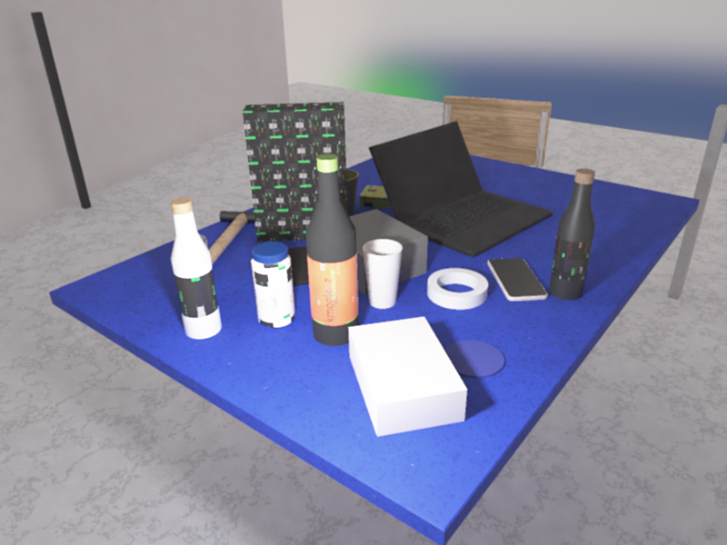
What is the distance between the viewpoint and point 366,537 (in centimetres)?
158.9

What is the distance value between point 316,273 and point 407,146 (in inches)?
23.59

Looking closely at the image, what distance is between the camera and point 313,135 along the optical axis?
1.201 m

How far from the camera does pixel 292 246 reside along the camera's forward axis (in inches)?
50.57

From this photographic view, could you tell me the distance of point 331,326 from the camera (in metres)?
0.940

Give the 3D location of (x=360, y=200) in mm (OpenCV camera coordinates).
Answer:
(-8, -178, 1471)

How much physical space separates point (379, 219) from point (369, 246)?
171 mm

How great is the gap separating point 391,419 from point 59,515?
1.357m

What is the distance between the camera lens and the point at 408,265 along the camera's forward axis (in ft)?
3.711

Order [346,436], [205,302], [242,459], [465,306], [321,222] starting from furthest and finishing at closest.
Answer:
[242,459]
[465,306]
[205,302]
[321,222]
[346,436]

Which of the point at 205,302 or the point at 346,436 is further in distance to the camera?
the point at 205,302

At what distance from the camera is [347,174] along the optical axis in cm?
144.2

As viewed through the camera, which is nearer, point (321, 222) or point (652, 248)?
point (321, 222)

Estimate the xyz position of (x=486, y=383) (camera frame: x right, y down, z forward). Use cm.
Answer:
(17.9, 16.2, 86.9)

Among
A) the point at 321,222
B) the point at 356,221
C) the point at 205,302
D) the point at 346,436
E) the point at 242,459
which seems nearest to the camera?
the point at 346,436

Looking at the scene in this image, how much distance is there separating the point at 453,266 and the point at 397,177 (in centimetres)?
28.4

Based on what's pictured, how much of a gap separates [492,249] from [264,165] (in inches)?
19.84

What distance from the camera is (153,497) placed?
1.720m

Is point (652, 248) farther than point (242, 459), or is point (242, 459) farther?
point (242, 459)

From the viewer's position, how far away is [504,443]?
0.763 meters

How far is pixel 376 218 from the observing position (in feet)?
3.966

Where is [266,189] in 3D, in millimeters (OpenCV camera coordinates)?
(-203, -174, 1250)

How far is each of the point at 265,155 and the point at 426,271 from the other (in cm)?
40.2
